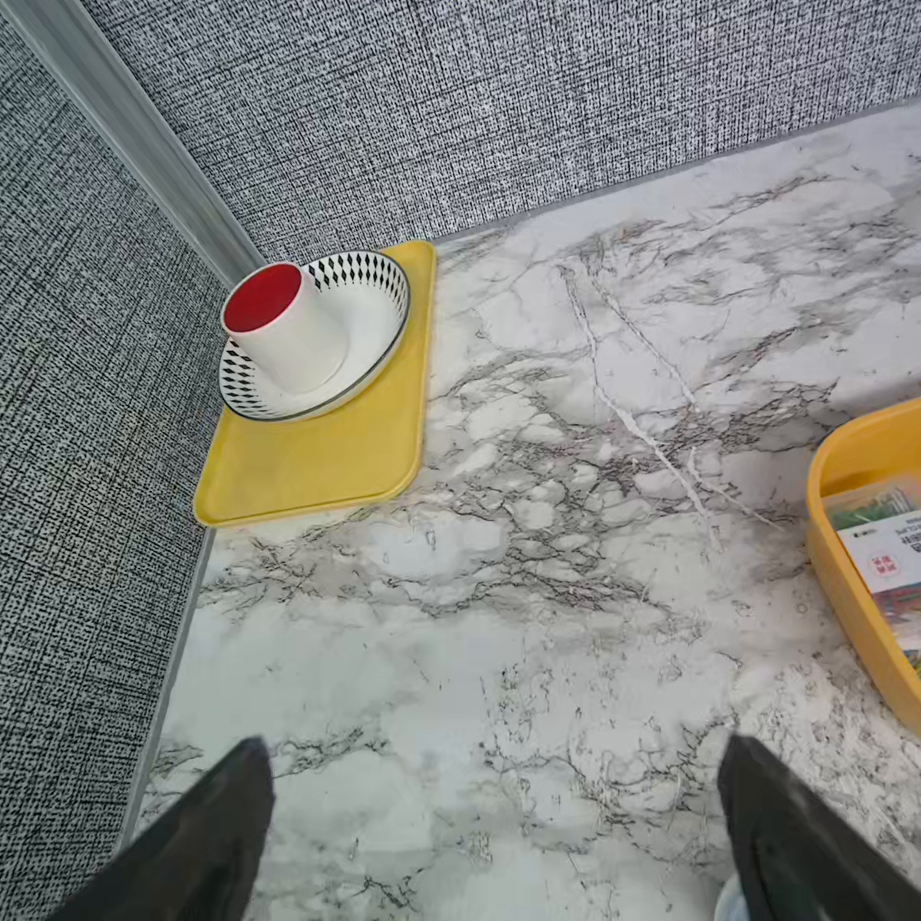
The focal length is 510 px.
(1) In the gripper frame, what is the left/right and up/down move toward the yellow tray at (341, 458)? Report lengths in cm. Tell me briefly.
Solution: Move the gripper 12.5 centimeters left and 10.4 centimeters down.
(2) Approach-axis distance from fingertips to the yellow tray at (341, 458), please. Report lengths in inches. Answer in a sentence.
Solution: The yellow tray at (341, 458) lies ahead of the gripper tips, along the gripper axis, by 13.2 inches.
